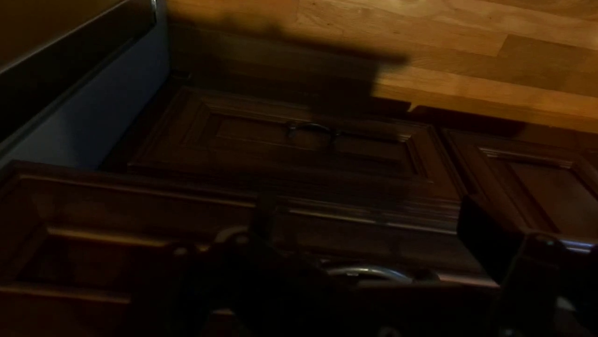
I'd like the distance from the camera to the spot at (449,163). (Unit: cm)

About 61.8 cm.

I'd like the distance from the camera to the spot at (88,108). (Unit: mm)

About 457 mm.

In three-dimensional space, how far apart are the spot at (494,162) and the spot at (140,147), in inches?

About 24.5 in.

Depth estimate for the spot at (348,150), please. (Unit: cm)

About 61.1 cm.

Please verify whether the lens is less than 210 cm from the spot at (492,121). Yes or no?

Yes.

